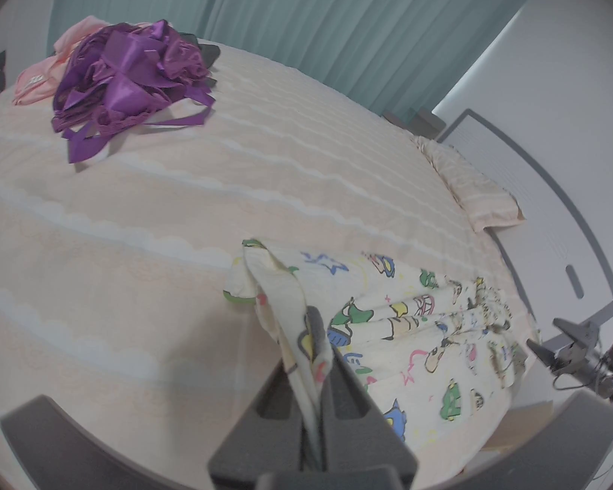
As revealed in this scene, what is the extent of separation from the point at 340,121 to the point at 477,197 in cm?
64.0

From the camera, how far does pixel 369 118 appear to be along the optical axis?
0.759m

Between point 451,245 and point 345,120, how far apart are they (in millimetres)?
453

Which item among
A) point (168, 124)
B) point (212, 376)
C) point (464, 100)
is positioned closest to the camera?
point (212, 376)

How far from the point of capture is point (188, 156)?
0.167 meters

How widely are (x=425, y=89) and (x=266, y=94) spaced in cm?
157.9

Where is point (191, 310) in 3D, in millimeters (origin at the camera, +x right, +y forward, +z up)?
(-70, 104, -40)

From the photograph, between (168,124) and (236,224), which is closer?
(236,224)

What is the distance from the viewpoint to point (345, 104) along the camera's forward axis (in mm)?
709

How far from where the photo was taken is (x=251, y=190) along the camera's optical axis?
7.08 inches

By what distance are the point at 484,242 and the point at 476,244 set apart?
0.182 metres

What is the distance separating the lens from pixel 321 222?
0.653 feet

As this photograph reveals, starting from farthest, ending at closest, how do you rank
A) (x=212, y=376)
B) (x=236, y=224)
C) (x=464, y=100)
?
(x=464, y=100)
(x=236, y=224)
(x=212, y=376)

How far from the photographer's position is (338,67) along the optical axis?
99.8 cm

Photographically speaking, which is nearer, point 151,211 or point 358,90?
point 151,211

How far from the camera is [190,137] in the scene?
184 millimetres

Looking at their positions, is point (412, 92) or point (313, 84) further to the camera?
point (412, 92)

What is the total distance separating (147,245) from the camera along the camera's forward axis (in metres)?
0.110

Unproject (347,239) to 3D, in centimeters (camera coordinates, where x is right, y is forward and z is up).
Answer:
(4.4, 20.4, 0.5)

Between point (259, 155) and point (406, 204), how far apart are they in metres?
0.283

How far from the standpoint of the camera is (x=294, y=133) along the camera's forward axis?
0.297 metres

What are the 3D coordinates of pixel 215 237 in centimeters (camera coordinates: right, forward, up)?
(-6.8, 13.8, 0.6)

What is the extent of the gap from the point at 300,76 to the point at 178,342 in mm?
1062
